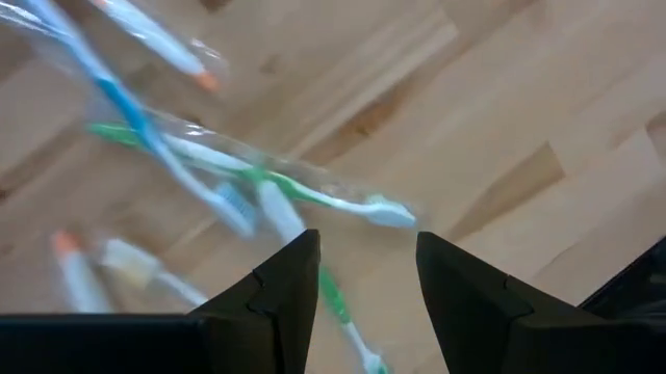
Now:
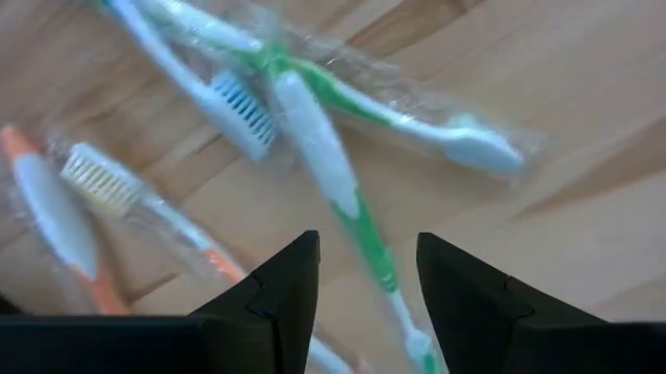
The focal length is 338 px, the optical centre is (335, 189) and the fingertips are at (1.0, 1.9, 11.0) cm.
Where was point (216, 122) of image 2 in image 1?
[219, 215]
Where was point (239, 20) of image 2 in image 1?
[235, 152]
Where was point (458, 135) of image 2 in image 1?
[375, 208]
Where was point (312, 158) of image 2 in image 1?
[285, 232]
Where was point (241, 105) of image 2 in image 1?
[237, 203]
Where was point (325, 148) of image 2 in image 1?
[292, 225]
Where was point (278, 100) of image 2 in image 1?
[262, 198]
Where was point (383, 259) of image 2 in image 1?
[337, 297]
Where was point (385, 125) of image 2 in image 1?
[329, 206]
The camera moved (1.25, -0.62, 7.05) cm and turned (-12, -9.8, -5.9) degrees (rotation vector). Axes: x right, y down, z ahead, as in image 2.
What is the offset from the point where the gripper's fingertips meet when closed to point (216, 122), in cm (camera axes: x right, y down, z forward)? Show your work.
Same point in image 1: (219, 215)
Lens distortion: small
Corrected for the turn = (219, 215) rotated by (12, 9.8, 5.9) degrees = (282, 135)
Shift in x = 282 - 216 = 66 px
Pixels from centre = 282 - 335 = -53 px
Depth = (focal length * move right - pixels from centre * move ahead) / shift = (338 * 1.25 - (-53) * 7.05) / 66 = (422.5 - (-373.65)) / 66 = 796.15 / 66 = 12.1 cm
Right of the camera = (x - centre x) * depth / focal length = (216 - 335) * 12.1 / 338 = -4.3 cm
Down from the camera = (y - centre y) * depth / focal length = (122 - 189) * 12.1 / 338 = -2.4 cm
From the fingertips = (right, down, depth) - fingertips = (-4.3, -2.4, 12.1) - (1.0, 1.9, 11.0) = (-5.3, -4.3, 1.1) cm
If I closed now, would that point be between the fingertips? no
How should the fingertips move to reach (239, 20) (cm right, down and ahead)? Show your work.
Same point in image 1: (235, 152)
Lens distortion: small
Corrected for the turn = (235, 152) rotated by (12, 9.8, 5.9) degrees = (300, 73)
Shift in x = 300 - 239 = 61 px
Pixels from centre = 300 - 335 = -35 px
Depth = (focal length * move right - pixels from centre * move ahead) / shift = (338 * 1.25 - (-35) * 7.05) / 61 = (422.5 - (-246.75)) / 61 = 669.25 / 61 = 11.0 cm
Right of the camera = (x - centre x) * depth / focal length = (239 - 335) * 11.0 / 338 = -3.1 cm
Down from the camera = (y - centre y) * depth / focal length = (20 - 189) * 11.0 / 338 = -5.5 cm
From the fingertips = (right, down, depth) - fingertips = (-3.1, -5.5, 11.0) - (1.0, 1.9, 11.0) = (-4.1, -7.4, 0.0) cm
If I closed now, would that point be between the fingertips? no
